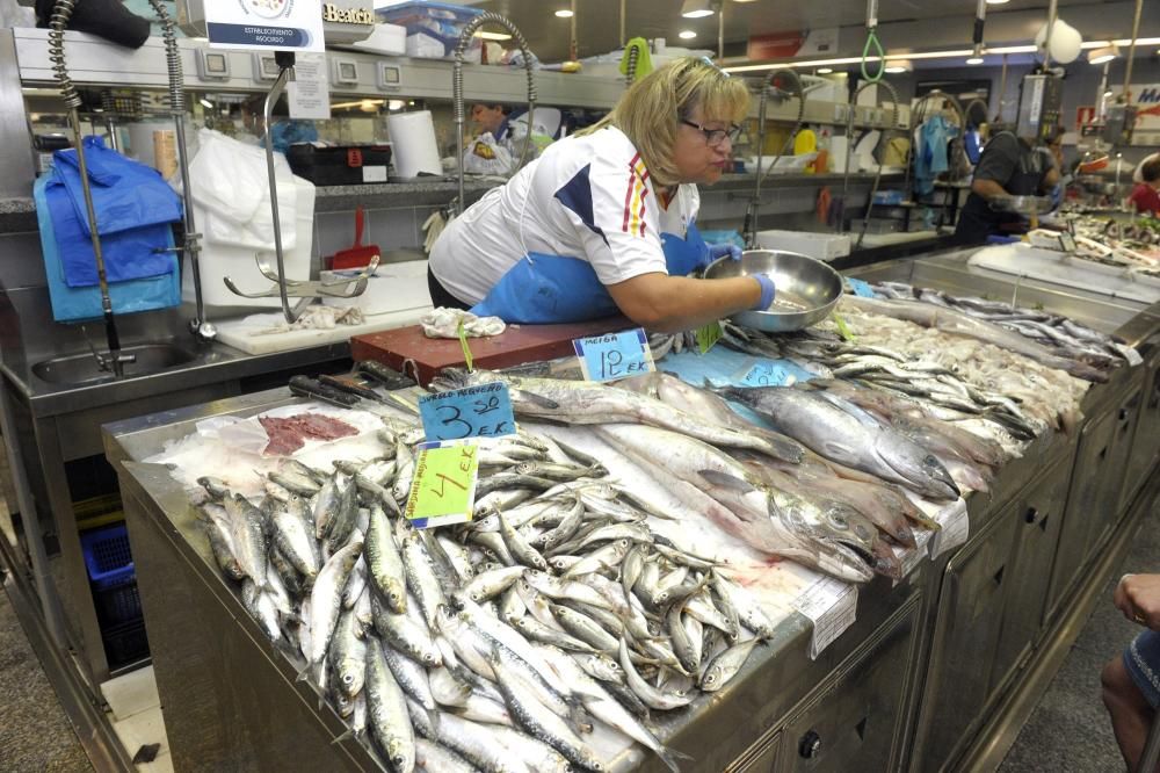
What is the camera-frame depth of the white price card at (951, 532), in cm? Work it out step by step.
Edges: (963, 498), (931, 559)
Actual span across the line of sight: about 14.9 cm
Apparent span = sqrt((963 - 931)^2 + (559 - 498)^2) = 69 px
Focal length: about 780 px
Distance from the camera = focal length * actual span / apparent span = 780 * 14.9 / 69 = 168.4 cm
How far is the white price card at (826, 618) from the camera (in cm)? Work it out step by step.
Edges: (856, 585), (812, 659)
Actual span across the line of sight: about 15.0 cm
Apparent span = sqrt((856 - 812)^2 + (659 - 585)^2) = 86 px
Distance from the camera = focal length * actual span / apparent span = 780 * 15.0 / 86 = 136.0 cm
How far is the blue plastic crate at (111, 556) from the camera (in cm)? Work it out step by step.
Edges: (101, 527), (113, 587)
Actual span across the line of sight: about 22.5 cm
Apparent span = sqrt((113 - 101)^2 + (587 - 527)^2) = 61 px
Distance from the camera = focal length * actual span / apparent span = 780 * 22.5 / 61 = 287.7 cm
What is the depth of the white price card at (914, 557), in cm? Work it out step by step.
Edges: (934, 532), (901, 579)
Actual span across the line of sight: about 11.3 cm
Apparent span = sqrt((934 - 901)^2 + (579 - 532)^2) = 57 px
Distance from the camera = focal length * actual span / apparent span = 780 * 11.3 / 57 = 154.6 cm
